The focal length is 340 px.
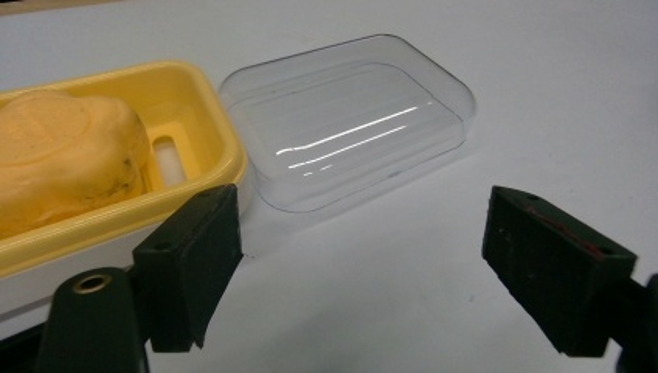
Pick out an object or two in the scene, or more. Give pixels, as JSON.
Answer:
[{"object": "orange soap bar", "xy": [65, 159]}, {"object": "clear plastic lid", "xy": [349, 120]}]

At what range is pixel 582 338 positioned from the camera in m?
0.070

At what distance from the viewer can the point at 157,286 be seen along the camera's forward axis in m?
0.066

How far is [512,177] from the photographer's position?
295mm

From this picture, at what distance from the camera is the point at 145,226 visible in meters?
0.198

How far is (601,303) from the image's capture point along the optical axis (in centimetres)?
6.7
